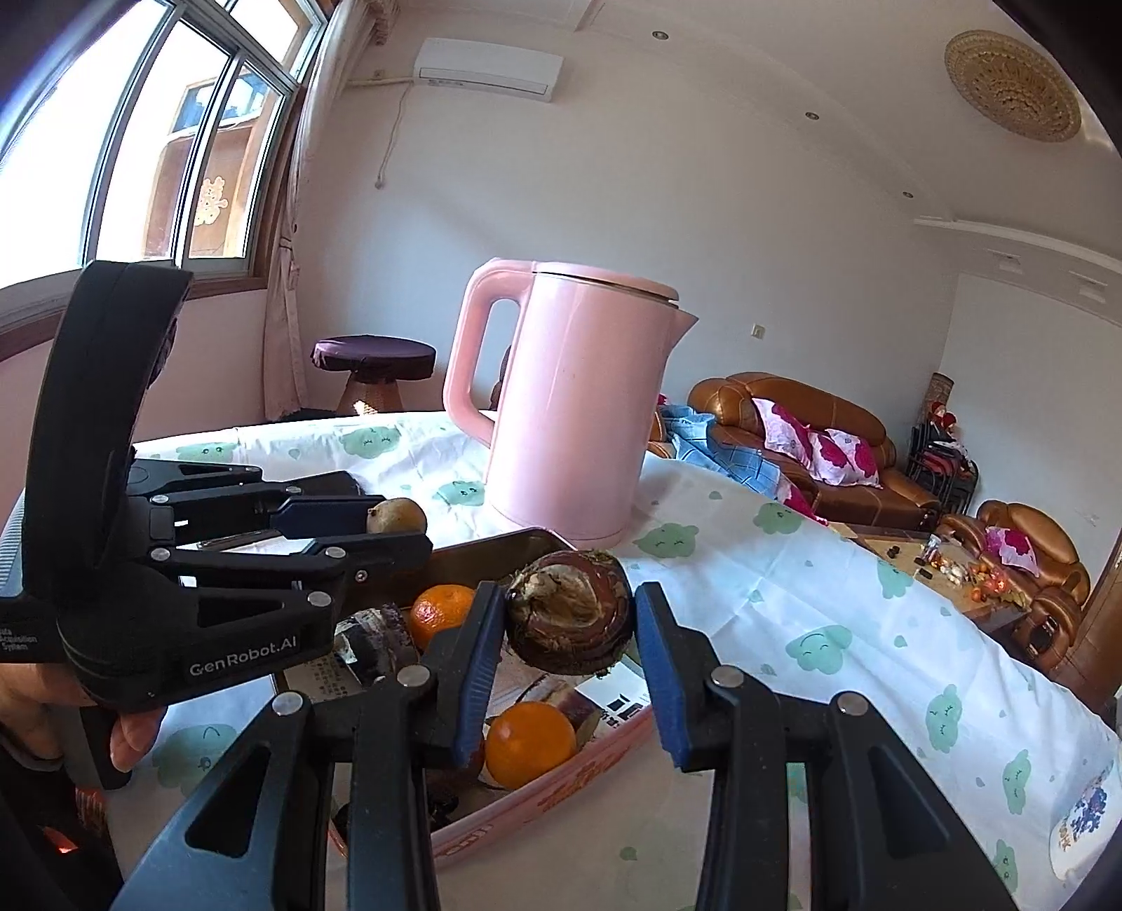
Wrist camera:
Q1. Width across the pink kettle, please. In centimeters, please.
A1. 18.4

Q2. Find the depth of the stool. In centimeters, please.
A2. 172.1

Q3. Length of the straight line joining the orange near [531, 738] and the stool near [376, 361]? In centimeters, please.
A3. 189.0

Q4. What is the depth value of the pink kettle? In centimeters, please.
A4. 30.0

